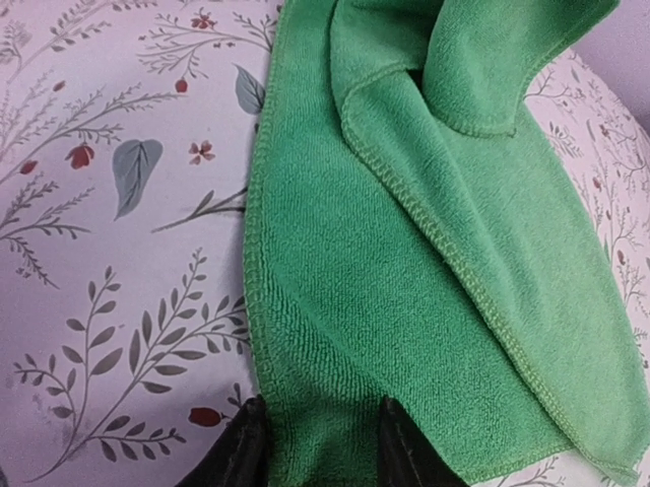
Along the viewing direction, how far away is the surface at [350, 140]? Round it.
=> The camera depth at the surface at [350, 140] is 14 centimeters.
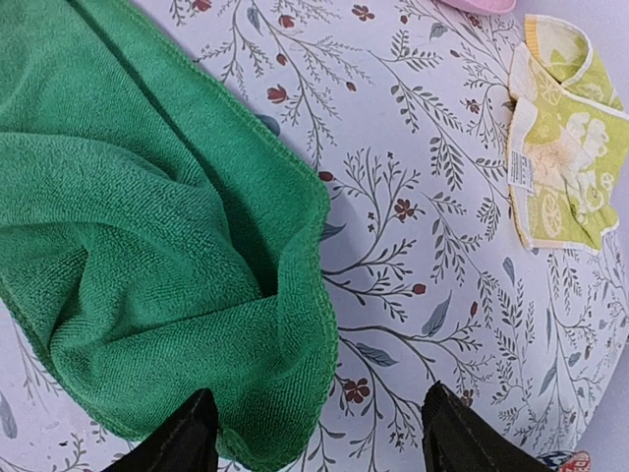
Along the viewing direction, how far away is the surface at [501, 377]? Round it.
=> The camera depth at the surface at [501, 377] is 21 centimeters.
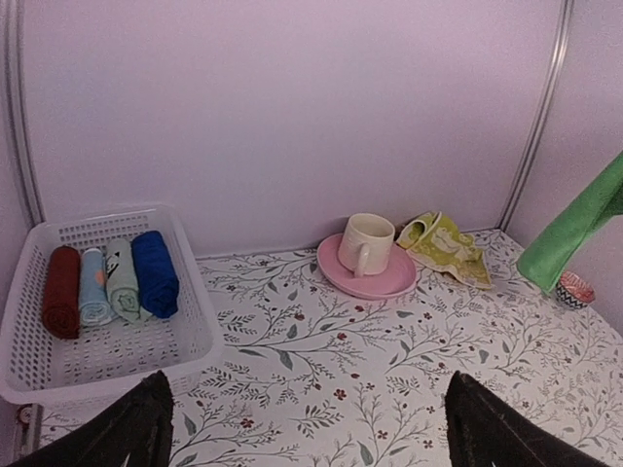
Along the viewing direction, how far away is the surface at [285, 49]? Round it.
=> The camera depth at the surface at [285, 49] is 48 centimeters.
